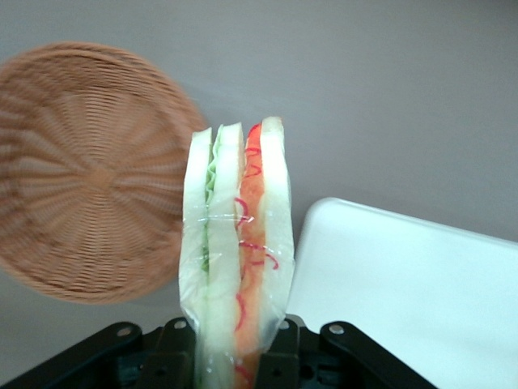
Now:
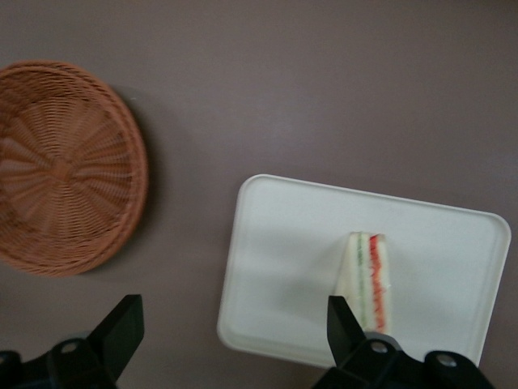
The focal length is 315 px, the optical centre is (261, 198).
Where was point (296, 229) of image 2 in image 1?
[362, 258]
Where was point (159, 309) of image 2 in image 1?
hidden
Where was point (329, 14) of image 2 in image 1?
[423, 31]
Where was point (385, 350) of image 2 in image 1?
on the gripper
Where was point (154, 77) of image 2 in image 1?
[220, 76]
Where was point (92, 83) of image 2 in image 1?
[158, 80]
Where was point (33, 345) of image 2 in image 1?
hidden
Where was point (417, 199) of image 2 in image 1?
[484, 235]
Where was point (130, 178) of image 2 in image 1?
hidden
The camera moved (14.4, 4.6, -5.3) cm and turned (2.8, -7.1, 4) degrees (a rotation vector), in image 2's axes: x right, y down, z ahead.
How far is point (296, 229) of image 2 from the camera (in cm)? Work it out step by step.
In image 1: (362, 258)
Lens distortion: small
Without the rotation = (362, 258) rotated by (-2.8, 7.1, -4) degrees = (413, 269)
Shift in x = 413 - 296 = 117 px
Pixels from centre = 413 - 261 = 152 px
Depth = (focal length * move right - pixels from centre * move ahead) / shift = (315 * 14.4 - 152 * (-5.3)) / 117 = (4536 - (-805.6)) / 117 = 5341.6 / 117 = 45.7 cm
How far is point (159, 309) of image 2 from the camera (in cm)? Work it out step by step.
In image 1: hidden, so can't triangulate
Depth by eye: about 48.4 cm
